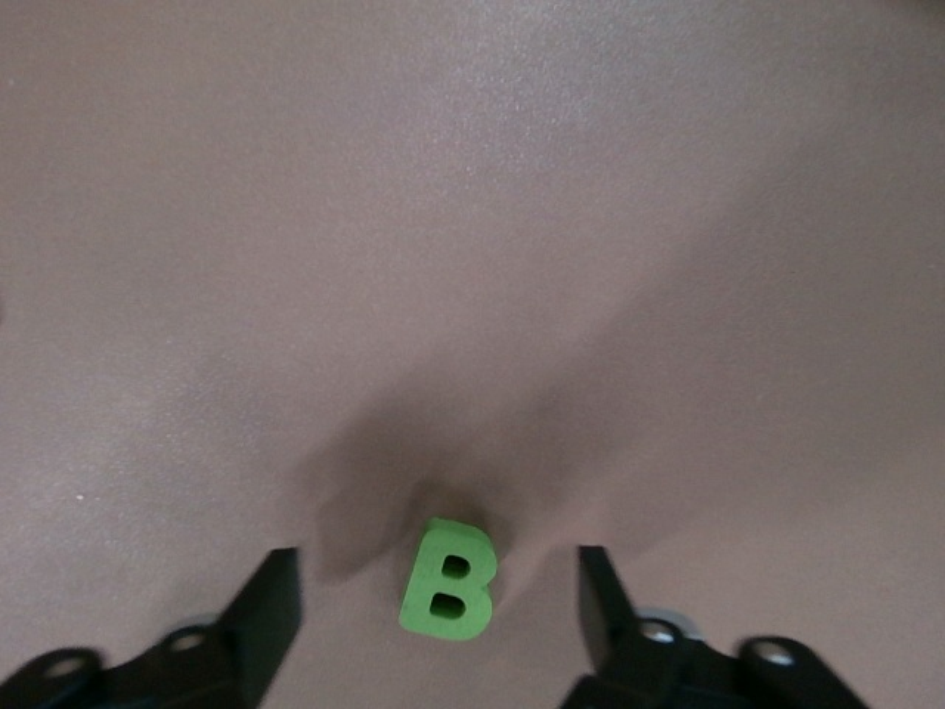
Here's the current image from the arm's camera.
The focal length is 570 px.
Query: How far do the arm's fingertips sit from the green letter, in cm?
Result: 1.2 cm.
